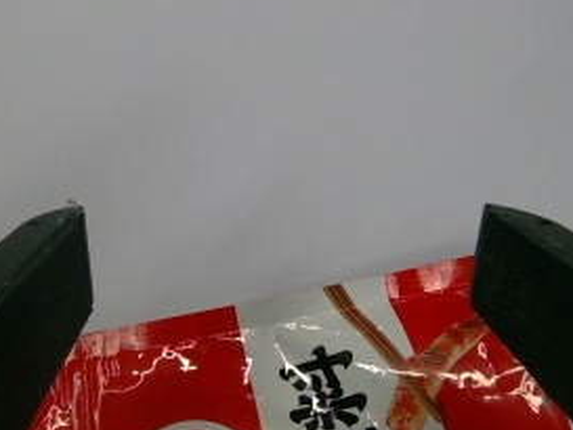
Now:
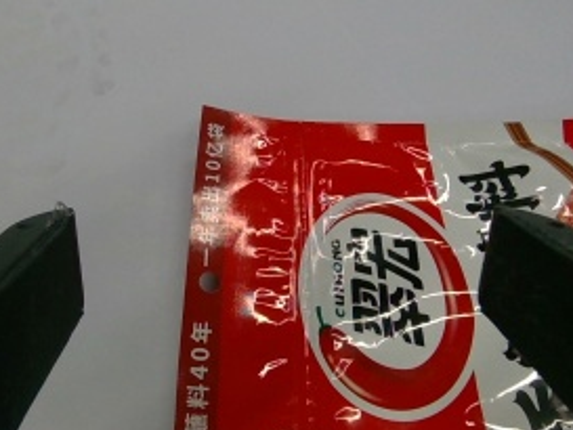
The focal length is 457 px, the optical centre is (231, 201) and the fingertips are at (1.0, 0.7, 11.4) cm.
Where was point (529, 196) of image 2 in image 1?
[356, 393]
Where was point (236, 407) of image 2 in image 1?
out of view
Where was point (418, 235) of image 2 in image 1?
out of view
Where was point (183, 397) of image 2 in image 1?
out of view
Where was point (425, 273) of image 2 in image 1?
out of view
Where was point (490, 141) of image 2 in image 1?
[309, 316]
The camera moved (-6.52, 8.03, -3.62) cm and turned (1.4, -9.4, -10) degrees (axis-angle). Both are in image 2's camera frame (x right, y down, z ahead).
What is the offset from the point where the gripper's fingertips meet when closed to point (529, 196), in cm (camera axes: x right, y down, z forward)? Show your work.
Same point in image 1: (356, 393)
Lens distortion: small
Without the rotation = (356, 393) rotated by (-1.4, 9.4, 10) degrees = (403, 444)
Parallax in y = 444 − 196 = 248 px
Pixels from centre = 444 − 201 = 243 px
Depth = (focal length × move down − pixels from centre × move ahead) / parallax = (457 × 8.03 − 243 × (-3.62)) / 248 = (3669.71 − (-879.66)) / 248 = 4549.37 / 248 = 18.3 cm
Right of the camera ≈ 12.1 cm
Down from the camera ≈ -0.2 cm
Offset = (right, down, depth) − fingertips = (12.1, -0.2, 18.3) − (1.0, 0.7, 11.4) = (11.1, -0.9, 6.9) cm
Between the fingers? no
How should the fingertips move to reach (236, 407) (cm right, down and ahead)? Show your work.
Same point in image 1: out of view, so can't triangulate
Depth by eye ≈ 15.2 cm
Right of the camera = (x − centre x) × depth / focal length = (236 − 231) × 15.2 / 457 = 0.2 cm
Down from the camera = (y − centre y) × depth / focal length = (407 − 201) × 15.2 / 457 = 6.9 cm
Offset = (right, down, depth) − fingertips = (0.2, 6.9, 15.2) − (1.0, 0.7, 11.4) = (-0.8, 6.2, 3.8) cm
Between the fingers? no
